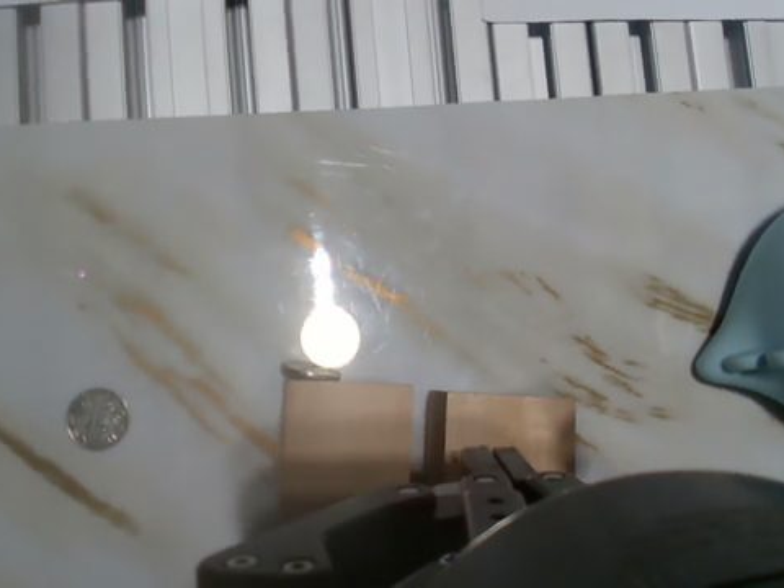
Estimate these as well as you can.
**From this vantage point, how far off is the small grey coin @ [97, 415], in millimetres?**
approximately 305 mm

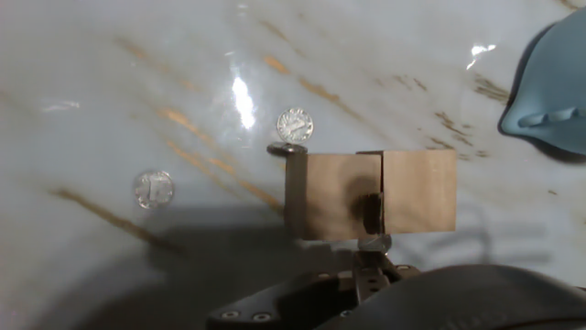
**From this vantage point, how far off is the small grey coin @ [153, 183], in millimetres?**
approximately 264 mm

